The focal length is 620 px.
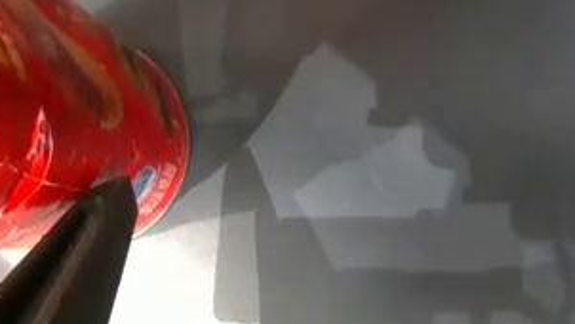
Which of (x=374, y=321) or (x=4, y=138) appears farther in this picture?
(x=374, y=321)

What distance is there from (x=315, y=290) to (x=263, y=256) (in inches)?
0.78

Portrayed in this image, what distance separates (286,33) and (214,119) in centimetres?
3.8

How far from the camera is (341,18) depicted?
0.701 feet

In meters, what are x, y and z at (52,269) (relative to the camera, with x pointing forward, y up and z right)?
(0.099, -0.017, -0.037)

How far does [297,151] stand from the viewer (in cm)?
20.5

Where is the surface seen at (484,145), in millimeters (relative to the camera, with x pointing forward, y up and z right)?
(204, 5, 65)

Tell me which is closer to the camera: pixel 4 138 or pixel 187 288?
pixel 4 138

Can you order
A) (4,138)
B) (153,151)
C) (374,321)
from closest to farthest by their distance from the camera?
(4,138)
(153,151)
(374,321)

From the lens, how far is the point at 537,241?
0.646 feet

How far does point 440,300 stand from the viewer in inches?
7.63

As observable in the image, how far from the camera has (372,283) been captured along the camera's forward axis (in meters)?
0.195

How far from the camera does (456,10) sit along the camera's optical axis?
0.700 feet

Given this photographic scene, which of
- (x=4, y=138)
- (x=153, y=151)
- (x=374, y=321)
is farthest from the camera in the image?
(x=374, y=321)

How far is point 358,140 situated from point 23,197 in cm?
12.1

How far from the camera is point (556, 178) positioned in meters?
0.201

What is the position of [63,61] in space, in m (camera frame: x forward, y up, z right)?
(0.114, 0.017, -0.039)

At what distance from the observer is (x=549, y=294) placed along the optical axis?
0.193 meters

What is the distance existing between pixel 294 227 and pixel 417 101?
59 millimetres

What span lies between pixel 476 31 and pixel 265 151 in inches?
3.25

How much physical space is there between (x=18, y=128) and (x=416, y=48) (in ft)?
0.474

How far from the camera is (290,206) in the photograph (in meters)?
0.201

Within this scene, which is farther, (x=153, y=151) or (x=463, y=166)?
(x=463, y=166)
